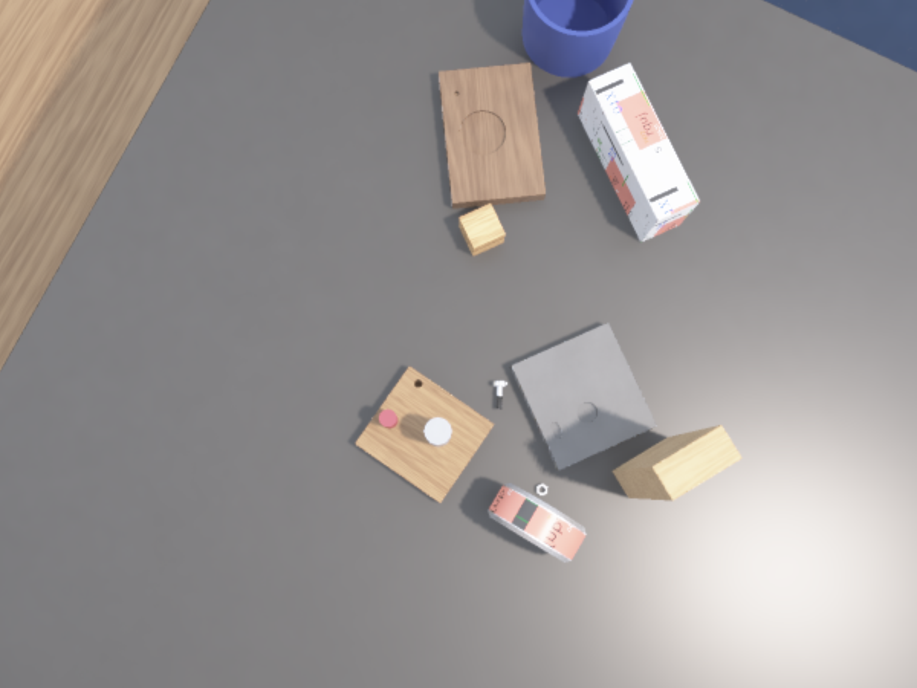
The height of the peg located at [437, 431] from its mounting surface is 4.9 cm.
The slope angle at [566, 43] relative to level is 89 deg.
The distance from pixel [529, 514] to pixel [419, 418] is 14.5 cm.
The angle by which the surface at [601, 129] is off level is 90 deg.
